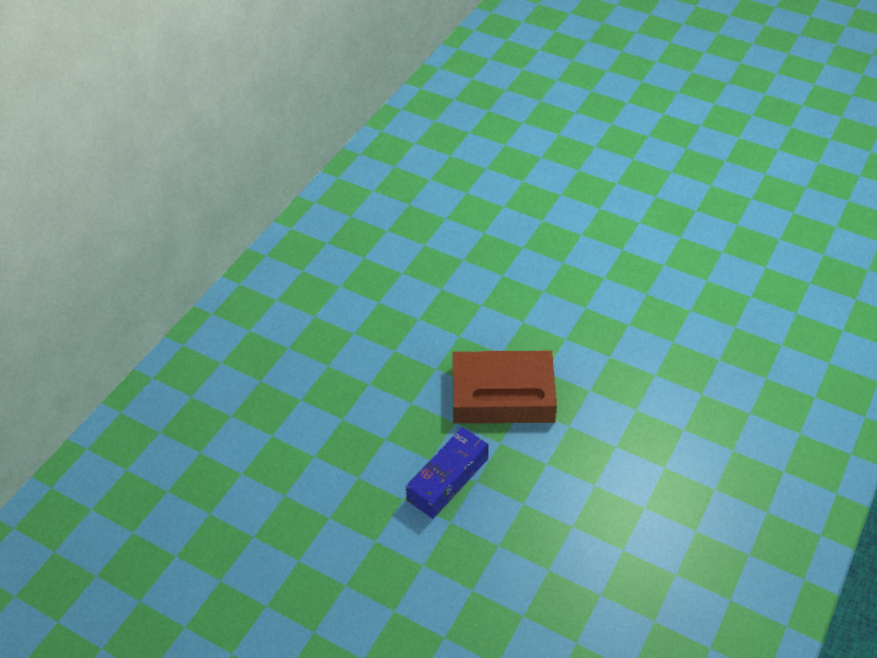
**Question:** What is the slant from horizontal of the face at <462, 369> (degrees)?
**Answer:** 0 deg

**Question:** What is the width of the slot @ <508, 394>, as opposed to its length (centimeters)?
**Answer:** 1.3 cm

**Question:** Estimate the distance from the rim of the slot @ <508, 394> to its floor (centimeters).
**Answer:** 0.7 cm

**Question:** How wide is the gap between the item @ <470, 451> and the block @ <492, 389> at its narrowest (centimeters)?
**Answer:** 1.9 cm

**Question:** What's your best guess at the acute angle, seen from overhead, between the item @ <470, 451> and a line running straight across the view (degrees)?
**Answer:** 51 deg

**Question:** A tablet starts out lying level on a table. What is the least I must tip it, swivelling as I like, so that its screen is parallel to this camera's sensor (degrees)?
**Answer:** 41 deg

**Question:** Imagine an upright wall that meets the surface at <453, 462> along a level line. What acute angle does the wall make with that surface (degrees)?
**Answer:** 90 deg

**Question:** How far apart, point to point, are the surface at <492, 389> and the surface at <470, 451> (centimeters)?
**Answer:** 6.6 cm

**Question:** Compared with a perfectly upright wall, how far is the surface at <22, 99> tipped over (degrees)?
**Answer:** 0 deg

